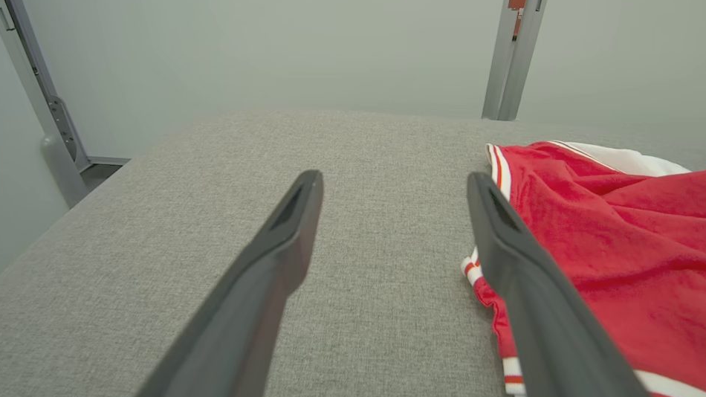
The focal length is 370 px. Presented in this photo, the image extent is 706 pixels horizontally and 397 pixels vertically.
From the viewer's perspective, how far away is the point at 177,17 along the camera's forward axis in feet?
2.37

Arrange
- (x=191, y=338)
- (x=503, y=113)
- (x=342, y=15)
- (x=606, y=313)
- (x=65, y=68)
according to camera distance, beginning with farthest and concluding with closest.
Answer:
(x=65, y=68)
(x=503, y=113)
(x=342, y=15)
(x=606, y=313)
(x=191, y=338)

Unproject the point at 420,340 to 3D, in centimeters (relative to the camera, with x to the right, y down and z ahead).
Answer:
(4.0, 8.1, 21.6)

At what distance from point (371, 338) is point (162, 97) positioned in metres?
0.82

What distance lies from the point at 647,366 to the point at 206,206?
0.32 m

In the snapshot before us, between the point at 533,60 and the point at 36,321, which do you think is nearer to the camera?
the point at 36,321

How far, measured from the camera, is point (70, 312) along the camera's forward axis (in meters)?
0.24

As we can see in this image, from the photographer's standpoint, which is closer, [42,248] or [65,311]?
[65,311]

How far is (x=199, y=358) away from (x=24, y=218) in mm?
817

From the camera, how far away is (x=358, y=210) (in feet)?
0.99

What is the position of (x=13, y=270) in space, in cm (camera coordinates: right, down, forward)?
(-25.4, 5.4, 29.0)

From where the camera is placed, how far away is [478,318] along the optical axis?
0.733 ft

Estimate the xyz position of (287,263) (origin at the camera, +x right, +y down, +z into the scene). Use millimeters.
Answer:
(-14, 14, 82)

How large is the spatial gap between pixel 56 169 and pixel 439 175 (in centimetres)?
73.6

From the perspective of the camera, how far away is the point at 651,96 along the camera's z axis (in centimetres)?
69.7

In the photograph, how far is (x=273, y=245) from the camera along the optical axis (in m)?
0.08

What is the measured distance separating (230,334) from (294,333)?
0.17 meters

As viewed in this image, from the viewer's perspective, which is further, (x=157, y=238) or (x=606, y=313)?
(x=157, y=238)

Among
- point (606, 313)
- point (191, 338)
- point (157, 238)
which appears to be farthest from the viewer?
point (157, 238)

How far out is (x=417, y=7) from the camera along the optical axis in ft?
2.15

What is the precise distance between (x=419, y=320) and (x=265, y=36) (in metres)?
0.68

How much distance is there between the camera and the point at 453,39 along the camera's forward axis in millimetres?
683

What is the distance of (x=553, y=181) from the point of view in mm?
273
